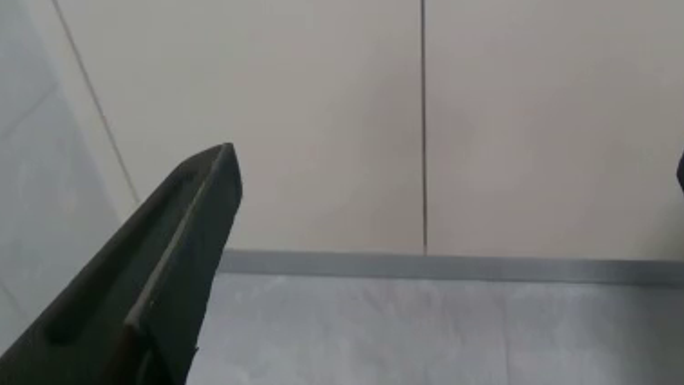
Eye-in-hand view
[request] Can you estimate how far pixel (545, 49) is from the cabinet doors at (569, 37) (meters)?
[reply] 0.030
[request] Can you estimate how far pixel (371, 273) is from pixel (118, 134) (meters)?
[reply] 0.461
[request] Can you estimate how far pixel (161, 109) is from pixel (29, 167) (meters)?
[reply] 0.164
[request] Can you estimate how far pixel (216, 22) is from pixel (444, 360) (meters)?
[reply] 0.580
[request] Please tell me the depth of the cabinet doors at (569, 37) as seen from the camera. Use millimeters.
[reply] 639
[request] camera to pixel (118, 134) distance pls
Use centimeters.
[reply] 82.9
